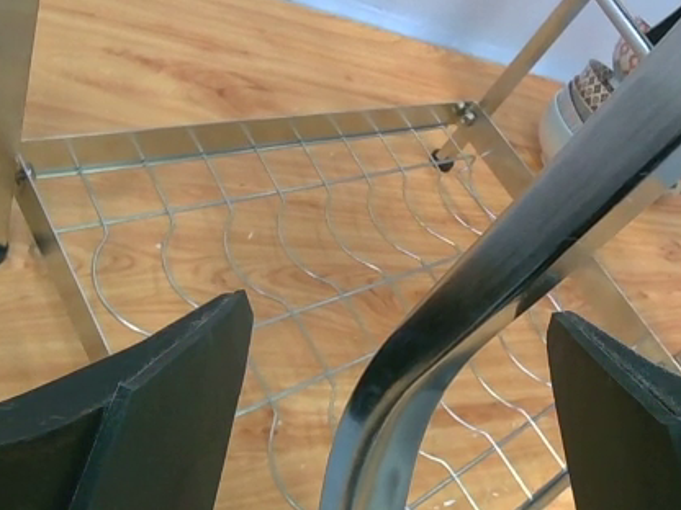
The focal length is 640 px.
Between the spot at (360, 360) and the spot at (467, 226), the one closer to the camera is the spot at (360, 360).
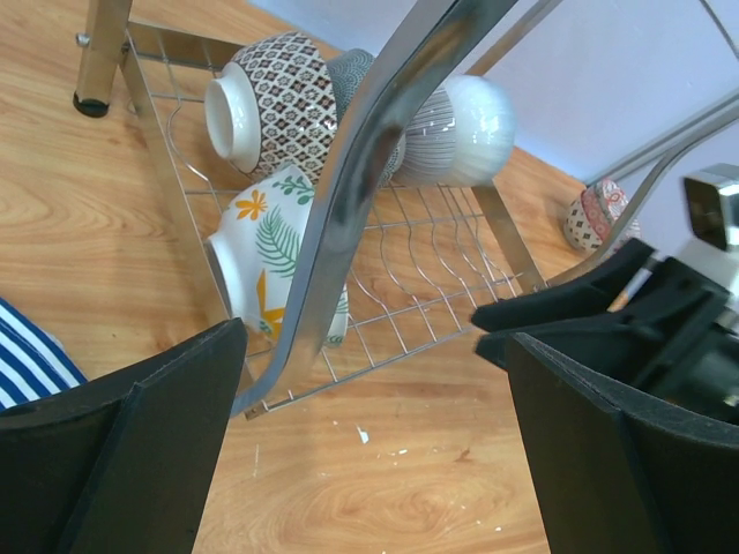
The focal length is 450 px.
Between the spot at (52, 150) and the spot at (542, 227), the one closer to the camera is the spot at (52, 150).
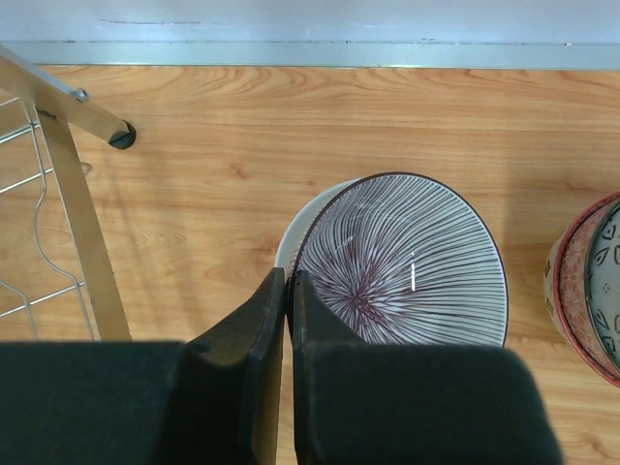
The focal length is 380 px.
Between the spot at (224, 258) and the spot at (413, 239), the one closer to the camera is the spot at (413, 239).
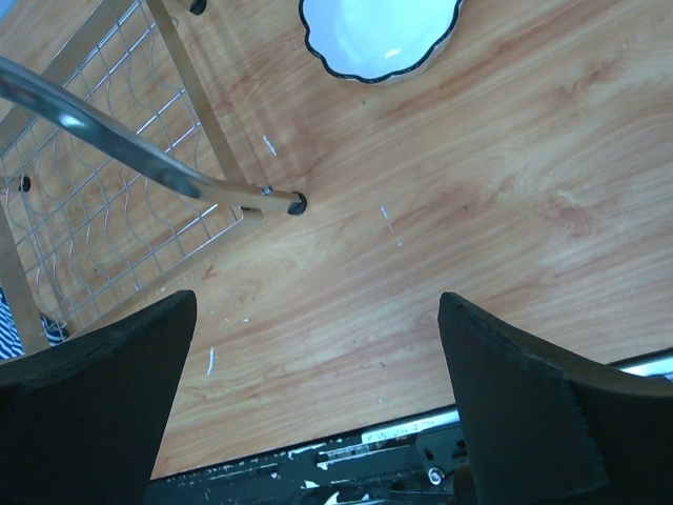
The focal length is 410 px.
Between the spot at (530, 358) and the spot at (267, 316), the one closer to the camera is the spot at (530, 358).
